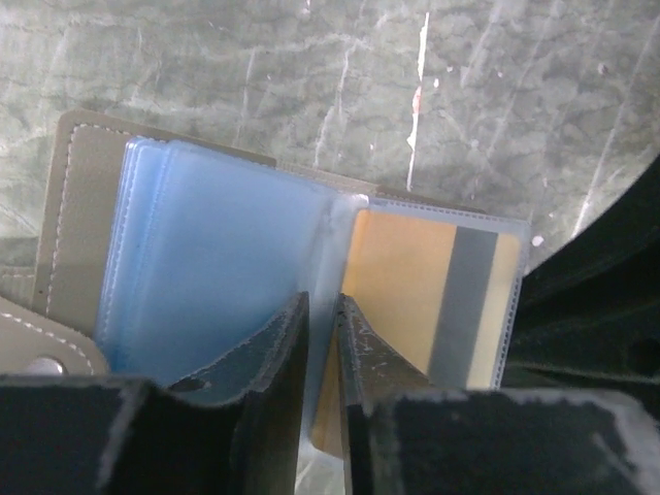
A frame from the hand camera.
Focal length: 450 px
Which one is deeper in the image, point column 261, row 395 or point column 207, row 79? Format: JSON
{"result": "point column 207, row 79"}

the depth at point column 483, row 65? Report lengths in centimetres. Round it. Format: JSON
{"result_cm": 18}

How far away does point column 410, row 28 sit from the point where this was shot? Report lengths in centimetres. Round it. Format: JSON
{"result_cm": 16}

If I'm looking through this camera, how far away is point column 453, row 370? Report lengths in centimetres. Round it. Format: JSON
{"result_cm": 13}

